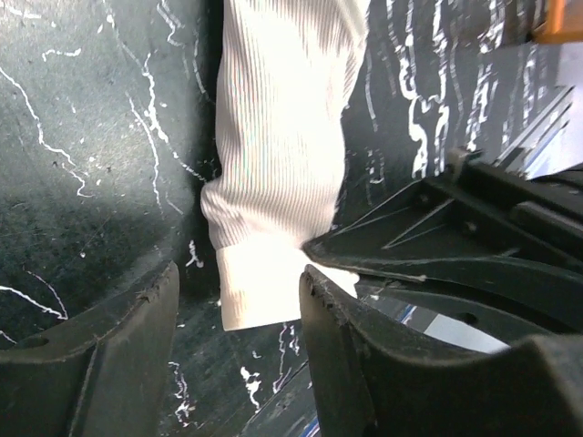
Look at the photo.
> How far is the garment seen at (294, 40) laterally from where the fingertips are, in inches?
1.0in to the right.
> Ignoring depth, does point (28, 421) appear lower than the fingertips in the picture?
Yes.
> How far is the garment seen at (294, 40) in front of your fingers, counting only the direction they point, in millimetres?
88mm.
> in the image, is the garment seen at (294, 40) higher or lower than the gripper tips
Higher.
